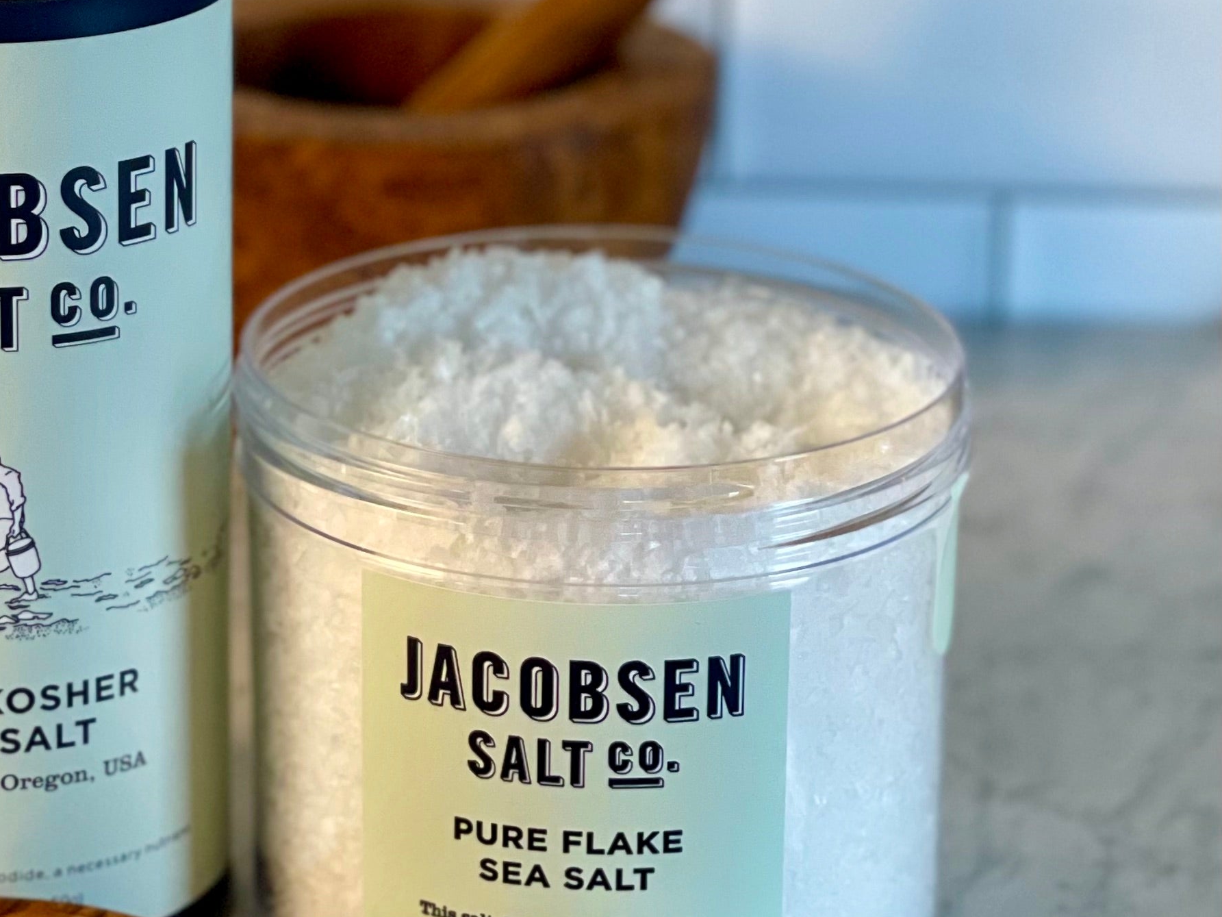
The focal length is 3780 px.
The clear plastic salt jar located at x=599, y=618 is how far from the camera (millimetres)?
Looks like 603 millimetres.
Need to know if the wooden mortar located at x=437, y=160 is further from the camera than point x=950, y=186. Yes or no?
No
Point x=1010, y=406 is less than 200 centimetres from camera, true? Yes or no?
Yes
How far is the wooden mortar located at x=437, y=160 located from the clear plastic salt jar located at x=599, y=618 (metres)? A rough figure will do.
Straight line: 0.22 metres.
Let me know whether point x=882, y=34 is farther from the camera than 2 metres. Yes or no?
No
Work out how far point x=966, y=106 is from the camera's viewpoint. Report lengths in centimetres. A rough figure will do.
The camera is 95 centimetres from point x=966, y=106.
